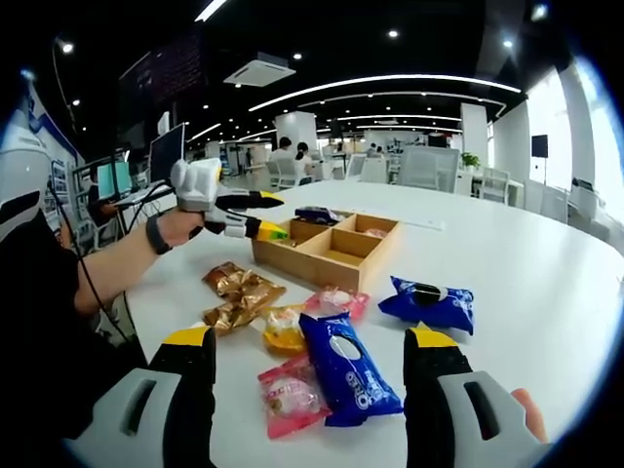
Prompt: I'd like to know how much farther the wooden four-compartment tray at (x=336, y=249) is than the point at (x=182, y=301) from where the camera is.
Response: From the camera, the wooden four-compartment tray at (x=336, y=249) is more distant than the point at (x=182, y=301) by 11 cm.

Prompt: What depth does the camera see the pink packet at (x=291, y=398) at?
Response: The distance from the camera to the pink packet at (x=291, y=398) is 11 cm.

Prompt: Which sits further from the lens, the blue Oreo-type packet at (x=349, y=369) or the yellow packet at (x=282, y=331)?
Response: Out of the yellow packet at (x=282, y=331) and the blue Oreo-type packet at (x=349, y=369), the one further from the camera is the yellow packet.

